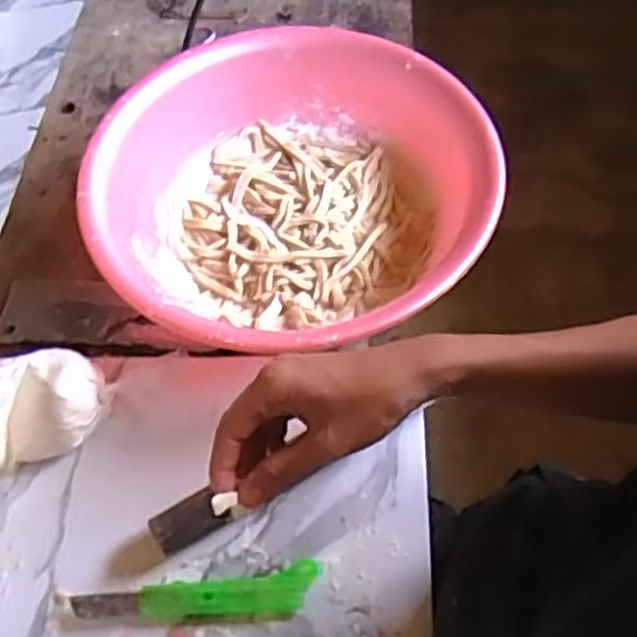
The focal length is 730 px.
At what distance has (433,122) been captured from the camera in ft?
2.78

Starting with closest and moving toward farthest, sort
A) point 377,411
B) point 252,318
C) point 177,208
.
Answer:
1. point 377,411
2. point 252,318
3. point 177,208

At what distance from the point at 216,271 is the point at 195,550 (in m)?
0.28

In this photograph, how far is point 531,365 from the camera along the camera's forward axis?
450mm

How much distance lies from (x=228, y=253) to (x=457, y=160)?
0.27m

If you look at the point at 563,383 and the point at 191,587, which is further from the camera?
the point at 191,587

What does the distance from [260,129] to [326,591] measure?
1.768 ft

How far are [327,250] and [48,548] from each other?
371 mm

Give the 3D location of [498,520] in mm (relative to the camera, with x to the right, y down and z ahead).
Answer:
(134, 147, 551)

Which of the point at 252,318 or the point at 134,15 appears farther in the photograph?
the point at 134,15

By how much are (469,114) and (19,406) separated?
0.54 metres

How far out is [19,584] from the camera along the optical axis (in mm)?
661

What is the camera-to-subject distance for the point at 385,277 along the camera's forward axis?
79.8cm

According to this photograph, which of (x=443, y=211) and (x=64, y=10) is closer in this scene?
(x=443, y=211)

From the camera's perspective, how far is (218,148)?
0.89 metres

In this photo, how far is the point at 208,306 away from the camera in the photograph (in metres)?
0.78

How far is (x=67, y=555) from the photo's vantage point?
2.175ft

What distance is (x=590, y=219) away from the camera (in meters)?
1.94

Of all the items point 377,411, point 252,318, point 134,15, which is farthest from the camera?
point 134,15

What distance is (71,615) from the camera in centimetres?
63.8

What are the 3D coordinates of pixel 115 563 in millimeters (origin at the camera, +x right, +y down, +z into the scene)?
(-163, 198, 658)

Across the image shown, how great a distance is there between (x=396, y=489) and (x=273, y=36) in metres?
0.54

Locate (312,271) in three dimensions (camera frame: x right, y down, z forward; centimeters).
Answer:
(-0.4, -5.2, 78.5)
